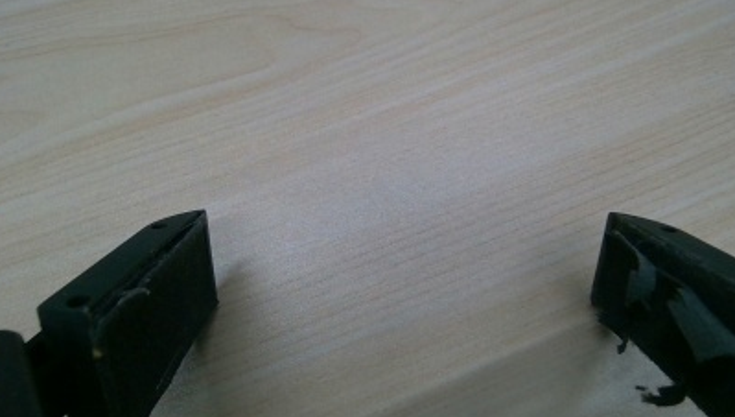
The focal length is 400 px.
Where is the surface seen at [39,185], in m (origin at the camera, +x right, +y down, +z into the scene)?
(-0.097, -0.007, 0.117)

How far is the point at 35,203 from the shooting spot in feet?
0.376

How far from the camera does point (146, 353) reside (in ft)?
0.215

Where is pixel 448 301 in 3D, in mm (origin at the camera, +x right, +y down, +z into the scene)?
(20, 23, 99)

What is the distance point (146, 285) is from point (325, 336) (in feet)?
0.147

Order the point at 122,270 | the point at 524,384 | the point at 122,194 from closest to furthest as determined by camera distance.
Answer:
the point at 122,270, the point at 524,384, the point at 122,194

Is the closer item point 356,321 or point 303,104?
point 356,321

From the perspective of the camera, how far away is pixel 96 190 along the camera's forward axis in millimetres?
116

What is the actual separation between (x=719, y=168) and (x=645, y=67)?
0.132ft

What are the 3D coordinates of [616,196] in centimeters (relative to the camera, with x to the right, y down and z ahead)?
(6.9, -0.3, 11.0)

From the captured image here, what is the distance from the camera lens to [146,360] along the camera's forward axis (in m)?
0.066

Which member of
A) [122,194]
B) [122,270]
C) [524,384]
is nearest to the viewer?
[122,270]

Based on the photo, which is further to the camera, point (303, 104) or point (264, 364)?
point (303, 104)

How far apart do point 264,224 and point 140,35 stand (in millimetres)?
91

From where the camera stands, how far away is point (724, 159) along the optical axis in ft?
0.377

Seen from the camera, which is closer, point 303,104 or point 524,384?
point 524,384

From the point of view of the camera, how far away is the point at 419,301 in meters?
0.099

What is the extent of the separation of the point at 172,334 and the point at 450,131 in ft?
0.295

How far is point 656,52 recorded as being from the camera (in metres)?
0.134

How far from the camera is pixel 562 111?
0.123 metres

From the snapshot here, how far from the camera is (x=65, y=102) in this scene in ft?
0.428

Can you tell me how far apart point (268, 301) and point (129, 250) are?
3.8cm

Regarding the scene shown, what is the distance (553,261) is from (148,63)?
5.63 inches
